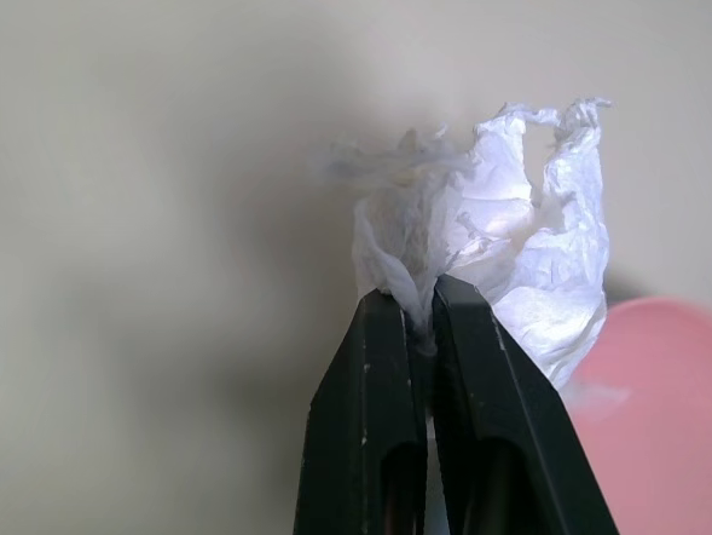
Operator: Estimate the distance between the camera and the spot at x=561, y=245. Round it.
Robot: approx. 11 cm
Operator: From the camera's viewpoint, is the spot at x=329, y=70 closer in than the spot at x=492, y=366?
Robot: no
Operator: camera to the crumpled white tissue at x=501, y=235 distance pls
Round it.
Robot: approx. 11 cm
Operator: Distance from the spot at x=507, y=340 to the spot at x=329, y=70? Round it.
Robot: approx. 11 cm
